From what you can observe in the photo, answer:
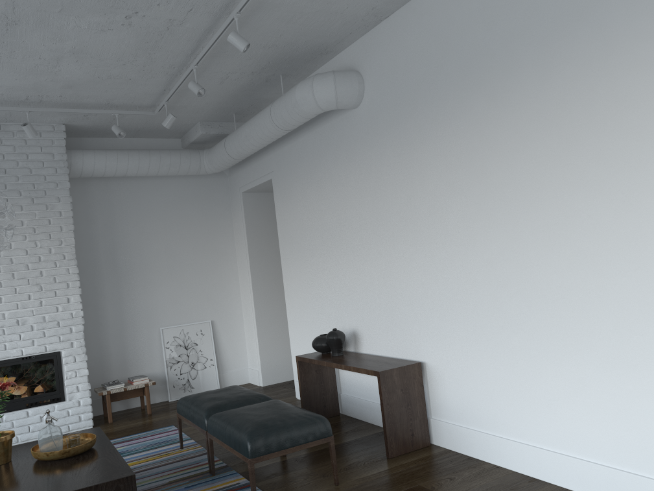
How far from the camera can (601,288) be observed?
2.98 metres

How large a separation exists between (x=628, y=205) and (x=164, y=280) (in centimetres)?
554

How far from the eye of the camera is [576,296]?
10.2ft

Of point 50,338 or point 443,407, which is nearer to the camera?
point 443,407

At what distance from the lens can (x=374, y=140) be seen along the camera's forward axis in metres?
4.64

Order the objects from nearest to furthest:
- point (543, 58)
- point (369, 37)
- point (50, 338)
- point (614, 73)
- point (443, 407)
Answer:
point (614, 73), point (543, 58), point (443, 407), point (369, 37), point (50, 338)

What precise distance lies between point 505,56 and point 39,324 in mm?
5045

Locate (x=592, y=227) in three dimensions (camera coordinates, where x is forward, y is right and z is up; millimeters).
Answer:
(2996, 1386, 95)

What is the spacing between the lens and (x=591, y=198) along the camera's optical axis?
2.99m

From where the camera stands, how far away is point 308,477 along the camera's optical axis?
3888 millimetres

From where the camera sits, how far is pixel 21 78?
15.6ft

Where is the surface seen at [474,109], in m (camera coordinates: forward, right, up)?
(3.66, 0.94, 0.87)

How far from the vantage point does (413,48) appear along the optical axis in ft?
13.5

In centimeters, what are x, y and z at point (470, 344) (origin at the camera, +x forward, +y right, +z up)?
(387, 96, -67)

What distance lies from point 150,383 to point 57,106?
3.05m

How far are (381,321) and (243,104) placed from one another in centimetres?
290

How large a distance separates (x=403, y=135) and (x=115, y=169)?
367 cm

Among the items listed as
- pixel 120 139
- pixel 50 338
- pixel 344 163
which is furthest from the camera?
pixel 120 139

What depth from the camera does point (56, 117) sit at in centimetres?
587

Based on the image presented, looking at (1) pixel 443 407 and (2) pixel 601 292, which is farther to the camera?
(1) pixel 443 407

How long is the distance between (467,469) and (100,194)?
16.9 feet

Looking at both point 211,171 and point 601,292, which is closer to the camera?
point 601,292

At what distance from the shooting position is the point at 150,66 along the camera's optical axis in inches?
189
